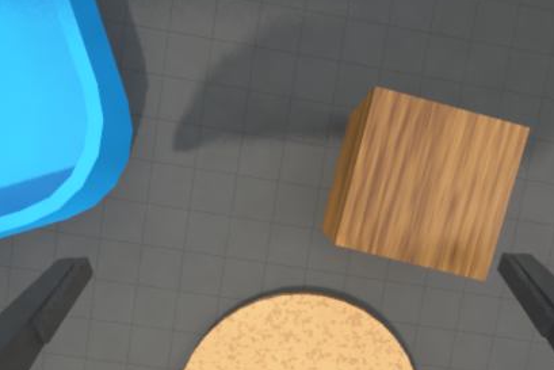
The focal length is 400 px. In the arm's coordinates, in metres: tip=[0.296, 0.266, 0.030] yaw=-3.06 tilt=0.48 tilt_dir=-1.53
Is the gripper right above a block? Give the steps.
Block: pixel (423, 183)
Where the gripper would land: (293, 236)
Offset right in the picture ≈ 0.036 m
Offset up in the picture ≈ 0.021 m
Picture right, in the arm's axes = (cos(yaw), sin(yaw)) = (cos(-3.06), sin(-3.06)) = (-0.997, -0.082)
Picture up, in the arm's axes = (-sin(yaw), cos(yaw)) = (0.082, -0.997)
Move = offset right * picture right + offset up * picture up = 0.036 * (-0.997, -0.082) + 0.021 * (0.082, -0.997) = (-0.034, -0.024) m
New position = tip + move = (0.296, 0.266) + (-0.034, -0.024) = (0.262, 0.242) m
Distance to move = sqrt((-0.034)^2 + (-0.024)^2) = 0.042 m
Lined up (within 0.02 m)? 0.042 >= 0.02, so no
